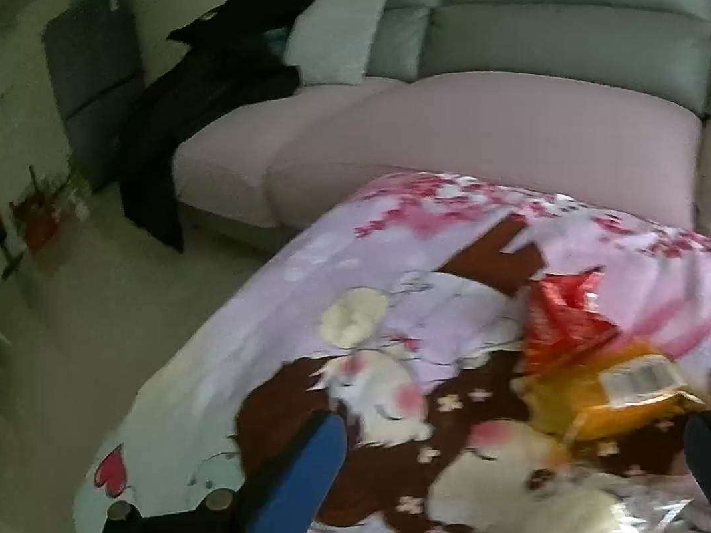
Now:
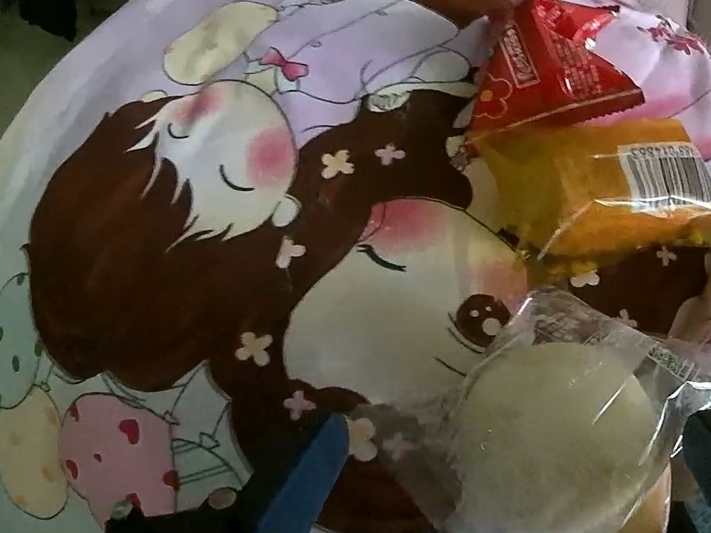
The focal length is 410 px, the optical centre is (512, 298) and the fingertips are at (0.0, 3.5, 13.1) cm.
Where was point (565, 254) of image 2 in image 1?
[586, 440]
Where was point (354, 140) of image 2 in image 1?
[458, 387]
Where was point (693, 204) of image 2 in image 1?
[654, 394]
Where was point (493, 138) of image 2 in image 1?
[537, 378]
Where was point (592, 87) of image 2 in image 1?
[590, 334]
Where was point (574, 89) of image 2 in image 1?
[579, 339]
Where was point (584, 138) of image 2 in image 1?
[583, 372]
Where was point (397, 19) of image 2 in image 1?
[469, 299]
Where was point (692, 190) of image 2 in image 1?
[652, 386]
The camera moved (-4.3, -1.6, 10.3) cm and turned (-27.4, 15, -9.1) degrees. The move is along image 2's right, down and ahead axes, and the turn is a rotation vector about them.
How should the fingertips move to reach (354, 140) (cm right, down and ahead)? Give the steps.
Same point in image 1: (458, 387)
Lens distortion: too large to triangulate
Estimated depth ≈ 14.4 cm
Right of the camera ≈ -6.2 cm
Down from the camera ≈ -6.2 cm
Offset = (right, down, depth) - fingertips = (-6.2, -6.2, 14.4) - (0.0, 3.5, 13.1) = (-6.2, -9.7, 1.3) cm
Between the fingers? no
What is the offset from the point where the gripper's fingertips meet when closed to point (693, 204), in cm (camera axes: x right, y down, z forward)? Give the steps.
Same point in image 1: (654, 394)
Lens distortion: large, but it mostly cancels out here
Without the rotation = (654, 394) rotated by (27.4, -15, 9.1) degrees = (539, 206)
Disparity in x = 539 - 693 = -154 px
Pixels from centre = 539 - 512 = 27 px
Depth = (focal length × move right - pixels from centre × move ahead) / disparity = (410 × (-4.3) - 27 × 10.3) / (-154) = (-1763 - 278.1) / (-154) = -2041.1 / (-154) = 13.3 cm
Right of the camera ≈ 6.4 cm
Down from the camera ≈ -3.3 cm
Offset = (right, down, depth) - fingertips = (6.4, -3.3, 13.3) - (0.0, 3.5, 13.1) = (6.4, -6.8, 0.2) cm
Between the fingers? no
